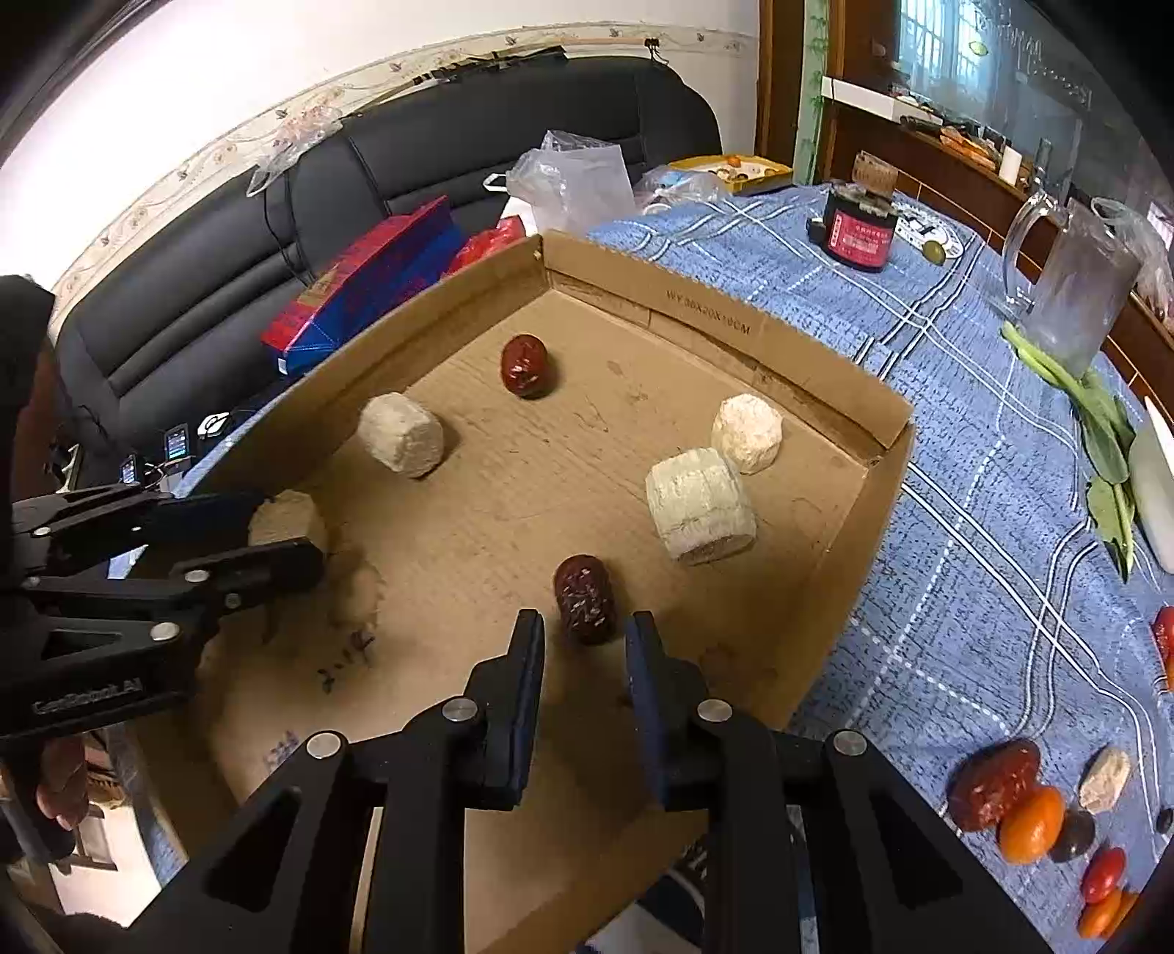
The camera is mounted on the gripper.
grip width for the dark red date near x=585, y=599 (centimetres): 2
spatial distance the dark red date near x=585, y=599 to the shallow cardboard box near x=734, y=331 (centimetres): 13
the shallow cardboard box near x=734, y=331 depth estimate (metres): 0.18
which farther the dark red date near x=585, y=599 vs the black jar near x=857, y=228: black jar
